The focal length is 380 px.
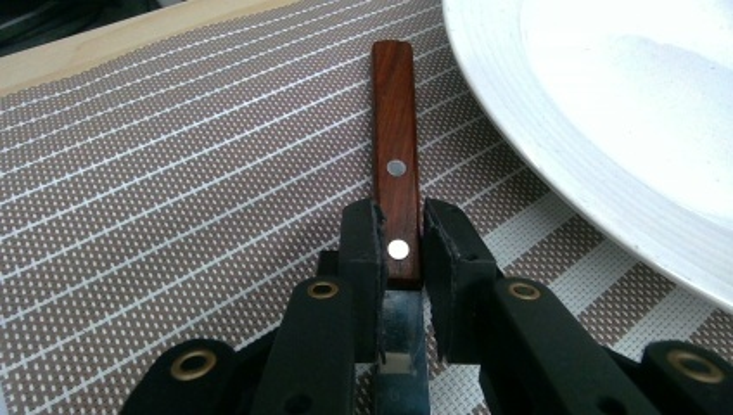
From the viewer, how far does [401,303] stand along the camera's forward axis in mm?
86

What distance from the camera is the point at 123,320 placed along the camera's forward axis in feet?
0.33

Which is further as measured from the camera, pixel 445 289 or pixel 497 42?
pixel 497 42

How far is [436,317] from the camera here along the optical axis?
3.18 inches

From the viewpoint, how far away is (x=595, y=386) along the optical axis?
49 mm

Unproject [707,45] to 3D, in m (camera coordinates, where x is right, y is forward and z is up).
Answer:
(0.152, 0.167, 0.072)

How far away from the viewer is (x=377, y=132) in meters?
0.12

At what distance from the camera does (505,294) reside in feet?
0.22

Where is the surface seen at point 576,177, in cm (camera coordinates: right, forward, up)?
(5.1, 9.1, 0.7)

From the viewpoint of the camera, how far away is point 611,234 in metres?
0.08

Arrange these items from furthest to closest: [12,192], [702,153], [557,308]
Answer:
1. [702,153]
2. [12,192]
3. [557,308]

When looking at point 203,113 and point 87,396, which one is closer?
point 87,396

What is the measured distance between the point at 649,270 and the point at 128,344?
0.15m

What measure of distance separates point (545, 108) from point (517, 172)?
0.03 meters

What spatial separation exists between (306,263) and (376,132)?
4.6cm

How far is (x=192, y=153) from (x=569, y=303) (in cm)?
12.8

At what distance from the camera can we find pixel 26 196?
11.5cm
